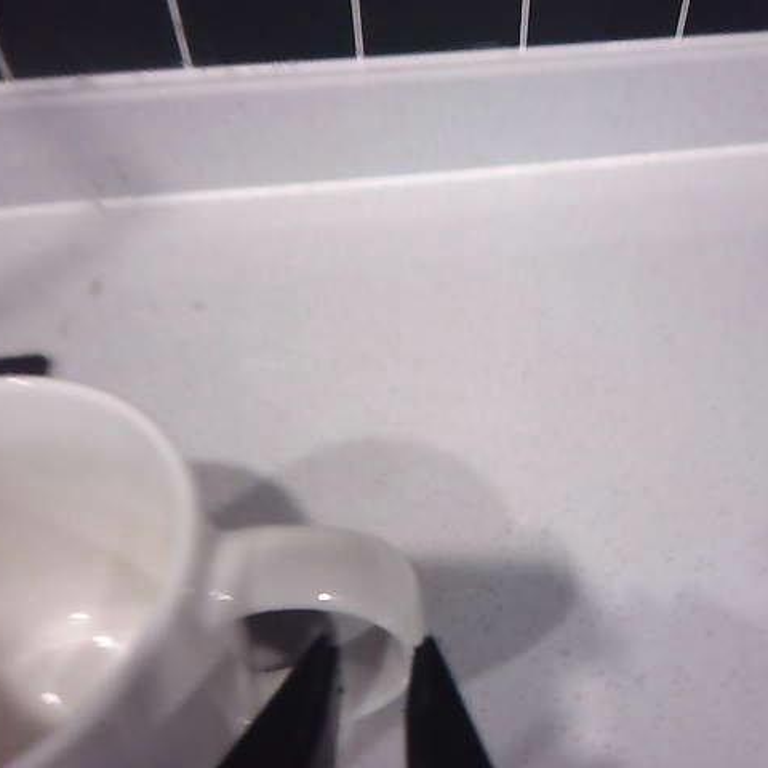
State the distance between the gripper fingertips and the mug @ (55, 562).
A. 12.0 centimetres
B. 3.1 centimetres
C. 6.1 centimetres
A

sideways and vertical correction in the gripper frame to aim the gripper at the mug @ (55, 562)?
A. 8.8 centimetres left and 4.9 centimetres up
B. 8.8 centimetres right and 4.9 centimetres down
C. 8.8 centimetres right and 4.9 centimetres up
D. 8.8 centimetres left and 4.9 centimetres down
D

